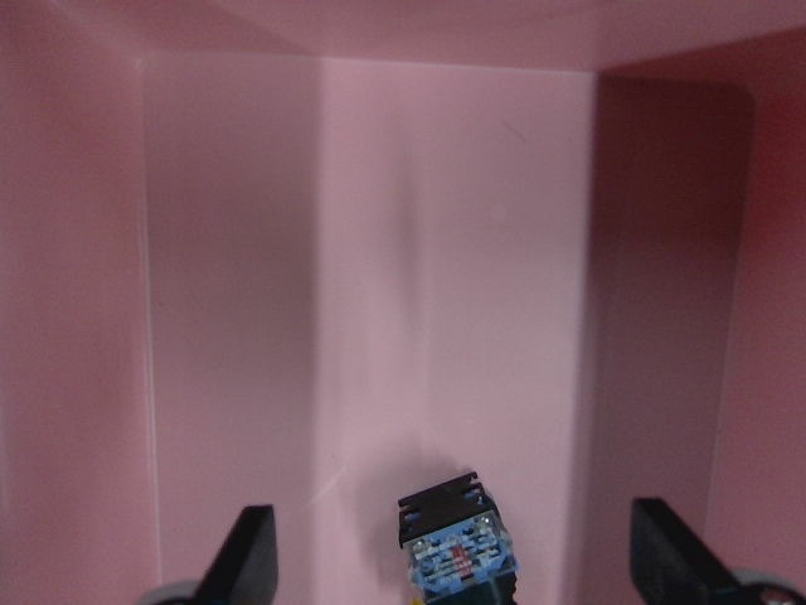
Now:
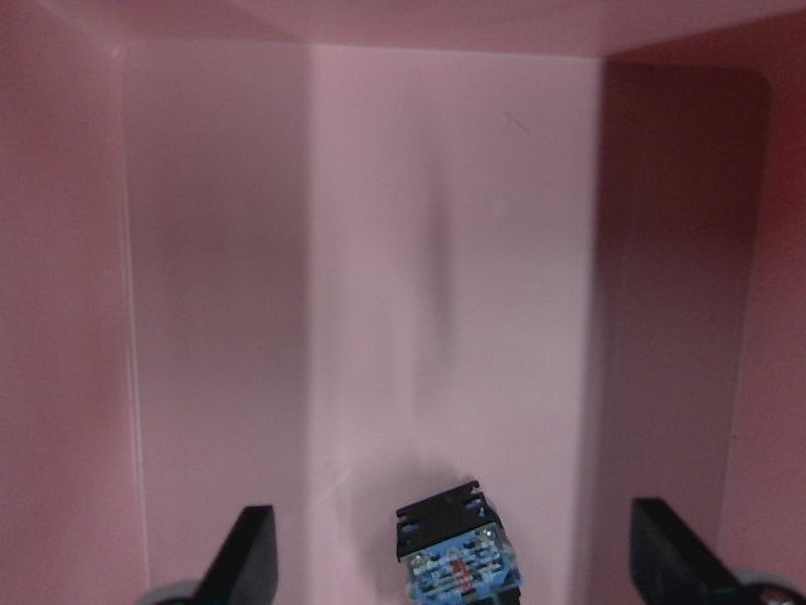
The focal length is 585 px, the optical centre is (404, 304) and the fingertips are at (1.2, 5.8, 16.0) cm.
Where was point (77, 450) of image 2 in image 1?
[98, 443]
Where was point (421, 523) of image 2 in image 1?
[421, 512]
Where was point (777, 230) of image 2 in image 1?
[760, 233]
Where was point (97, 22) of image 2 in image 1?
[121, 33]
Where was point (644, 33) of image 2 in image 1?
[635, 50]
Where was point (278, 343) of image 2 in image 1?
[287, 342]
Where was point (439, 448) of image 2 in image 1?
[440, 441]
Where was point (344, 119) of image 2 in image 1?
[353, 128]
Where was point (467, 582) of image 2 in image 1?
[466, 567]
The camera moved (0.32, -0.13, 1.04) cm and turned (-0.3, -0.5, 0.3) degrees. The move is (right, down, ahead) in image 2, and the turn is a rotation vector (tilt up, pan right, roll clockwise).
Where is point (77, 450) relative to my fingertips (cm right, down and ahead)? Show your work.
In image 1: (98, 443)
Lens distortion: small
With the camera's turn undone = (98, 443) rotated by (0.3, 0.5, -0.3) degrees = (106, 441)
Shift in x = 106 - 77 = 29 px
Pixels from centre = 106 - 404 = -298 px
Depth = (focal length · move right - pixels from centre · move ahead) / shift = (585 · 0.32 - (-298) · 1.04) / 29 = (187.2 - (-309.92)) / 29 = 497.12 / 29 = 17.1 cm
Right of the camera = (x - centre x) · depth / focal length = (77 - 404) · 17.1 / 585 = -9.6 cm
Down from the camera = (y - centre y) · depth / focal length = (450 - 304) · 17.1 / 585 = 4.3 cm
Offset = (right, down, depth) - fingertips = (-9.6, 4.3, 17.1) - (1.2, 5.8, 16.0) = (-10.8, -1.5, 1.1) cm
Between the fingers? no
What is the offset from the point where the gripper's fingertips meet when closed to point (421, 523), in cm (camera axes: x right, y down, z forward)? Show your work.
In image 1: (421, 512)
Lens distortion: small
With the camera's turn undone = (421, 512) rotated by (0.3, 0.5, -0.3) degrees = (427, 509)
Shift in y = 509 - 523 = -14 px
Pixels from centre = 509 - 304 = 205 px
Depth = (focal length · move down - pixels from centre · move ahead) / shift = (585 · (-0.13) - 205 · 1.04) / (-14) = (-76.05 - 213.2) / (-14) = -289.25 / (-14) = 20.7 cm
Right of the camera = (x - centre x) · depth / focal length = (421 - 404) · 20.7 / 585 = 0.6 cm
Down from the camera = (y - centre y) · depth / focal length = (523 - 304) · 20.7 / 585 = 7.7 cm
Offset = (right, down, depth) - fingertips = (0.6, 7.7, 20.7) - (1.2, 5.8, 16.0) = (-0.6, 1.9, 4.7) cm
Between the fingers? no
